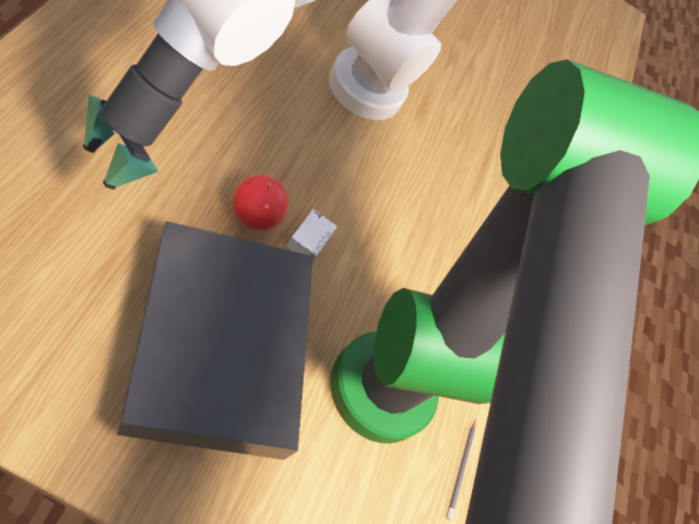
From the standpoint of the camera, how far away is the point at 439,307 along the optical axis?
0.638 metres

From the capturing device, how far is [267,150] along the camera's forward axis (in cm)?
93.4

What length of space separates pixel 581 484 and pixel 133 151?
52.6 centimetres

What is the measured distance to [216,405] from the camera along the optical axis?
2.236 feet

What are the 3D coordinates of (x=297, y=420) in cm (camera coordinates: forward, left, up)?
(70.9, 5.7, -17.5)

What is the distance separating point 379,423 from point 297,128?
18.13 inches

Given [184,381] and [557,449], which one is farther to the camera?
[184,381]

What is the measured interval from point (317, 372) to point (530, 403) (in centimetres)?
43.9

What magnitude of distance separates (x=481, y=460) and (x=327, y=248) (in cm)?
52.3

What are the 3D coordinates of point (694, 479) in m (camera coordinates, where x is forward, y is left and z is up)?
(1.970, -1.019, -0.645)

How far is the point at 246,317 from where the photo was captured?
2.435 ft

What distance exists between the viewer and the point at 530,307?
433mm

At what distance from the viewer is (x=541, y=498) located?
1.180 ft

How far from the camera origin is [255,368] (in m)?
0.717

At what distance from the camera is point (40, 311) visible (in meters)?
0.705

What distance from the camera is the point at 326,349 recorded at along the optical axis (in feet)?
2.695

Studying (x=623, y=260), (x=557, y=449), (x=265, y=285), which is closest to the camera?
(x=557, y=449)

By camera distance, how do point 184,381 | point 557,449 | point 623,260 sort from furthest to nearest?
point 184,381 > point 623,260 > point 557,449

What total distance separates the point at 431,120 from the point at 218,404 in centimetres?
63.5

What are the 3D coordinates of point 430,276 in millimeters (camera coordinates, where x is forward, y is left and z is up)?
(942, -117, -21)

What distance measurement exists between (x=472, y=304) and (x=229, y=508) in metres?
0.341

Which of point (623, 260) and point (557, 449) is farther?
point (623, 260)
